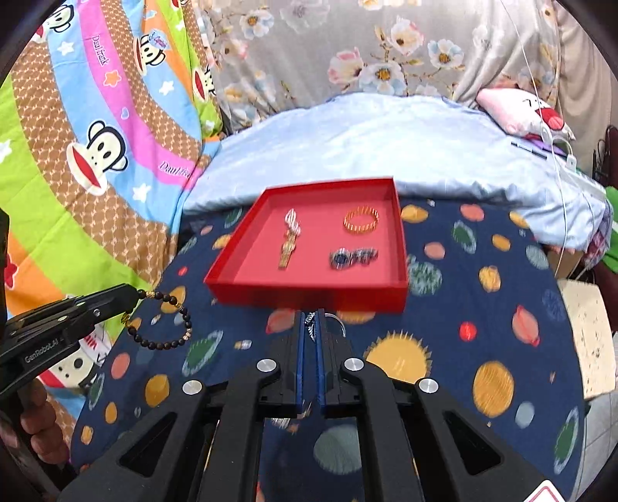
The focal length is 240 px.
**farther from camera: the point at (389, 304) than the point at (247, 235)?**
No.

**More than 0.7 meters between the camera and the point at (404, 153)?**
No.

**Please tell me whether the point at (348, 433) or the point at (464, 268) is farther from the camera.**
point at (464, 268)

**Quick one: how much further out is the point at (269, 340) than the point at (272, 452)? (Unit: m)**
0.093

